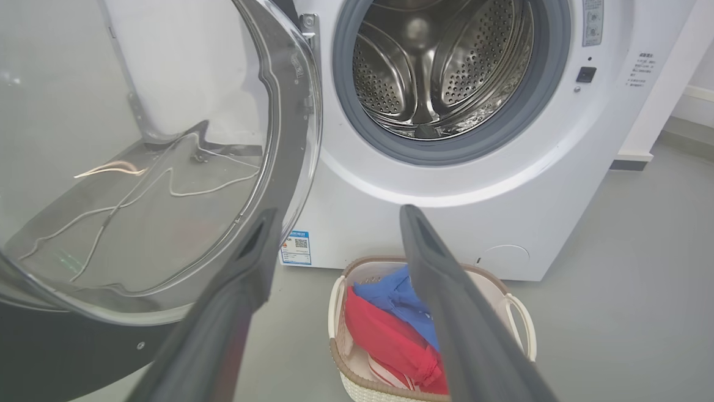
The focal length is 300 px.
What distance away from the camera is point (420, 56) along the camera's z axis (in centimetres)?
77.2

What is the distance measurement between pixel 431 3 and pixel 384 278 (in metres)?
0.650

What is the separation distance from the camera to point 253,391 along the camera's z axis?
1.703 ft

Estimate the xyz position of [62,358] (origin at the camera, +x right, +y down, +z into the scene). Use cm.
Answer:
(-24.5, 13.2, 23.7)

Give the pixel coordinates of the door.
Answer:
(117, 135)

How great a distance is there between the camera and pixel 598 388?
20.76 inches

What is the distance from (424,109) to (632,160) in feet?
2.907

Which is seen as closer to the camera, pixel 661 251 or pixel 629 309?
pixel 629 309

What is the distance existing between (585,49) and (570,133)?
0.418 ft

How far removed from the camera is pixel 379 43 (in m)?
0.754

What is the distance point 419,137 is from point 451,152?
0.067 metres

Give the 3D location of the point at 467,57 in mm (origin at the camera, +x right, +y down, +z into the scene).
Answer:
(290, -377, 784)

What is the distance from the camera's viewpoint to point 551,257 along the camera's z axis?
2.084ft

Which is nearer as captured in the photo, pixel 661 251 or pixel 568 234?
pixel 568 234

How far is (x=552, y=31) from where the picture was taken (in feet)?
1.313

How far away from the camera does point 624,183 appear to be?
105.3 cm

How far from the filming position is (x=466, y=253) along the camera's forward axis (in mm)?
639

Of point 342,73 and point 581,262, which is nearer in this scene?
point 342,73
